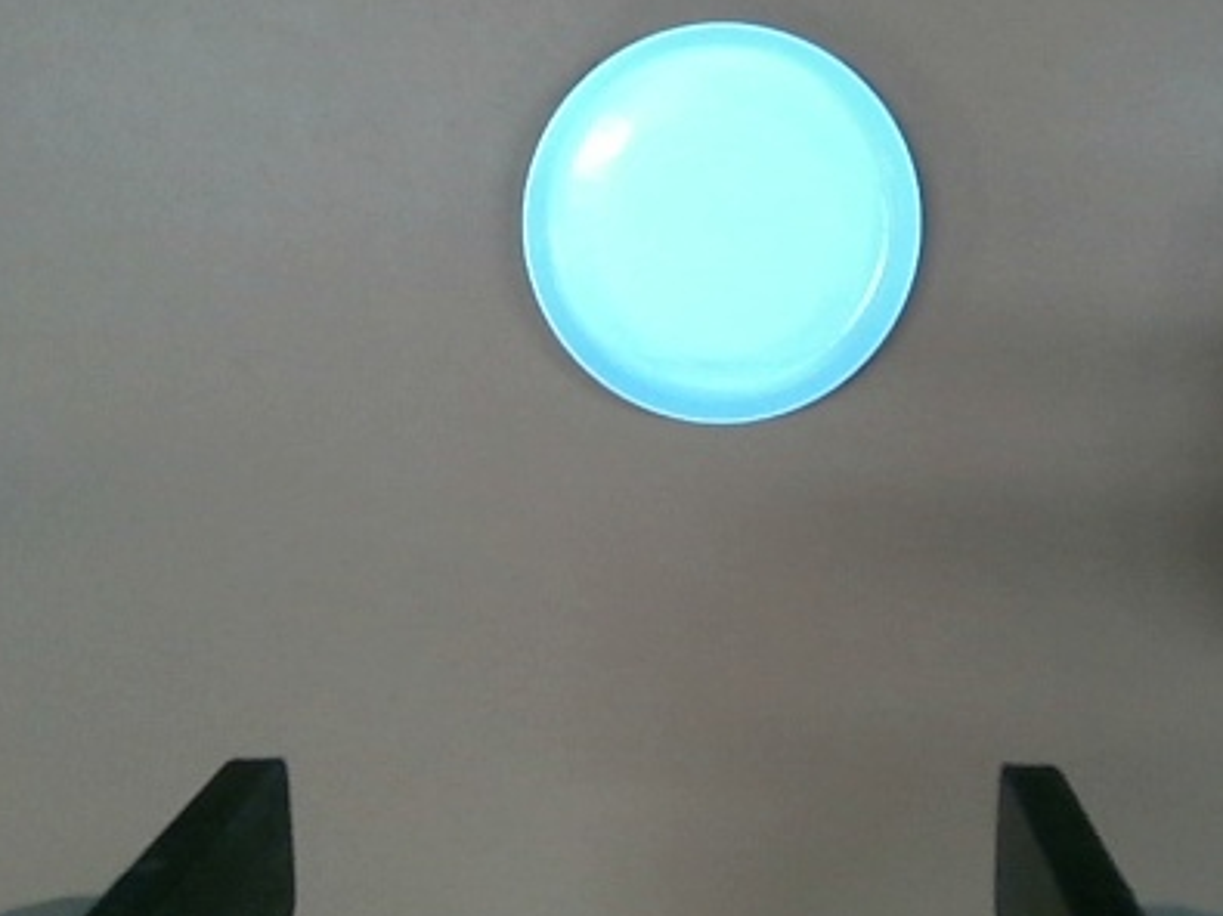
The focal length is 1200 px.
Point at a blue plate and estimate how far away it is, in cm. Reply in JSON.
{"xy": [726, 221], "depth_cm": 57.5}
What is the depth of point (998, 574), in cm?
60.4
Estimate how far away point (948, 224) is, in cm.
58.0
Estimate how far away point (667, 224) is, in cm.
57.5
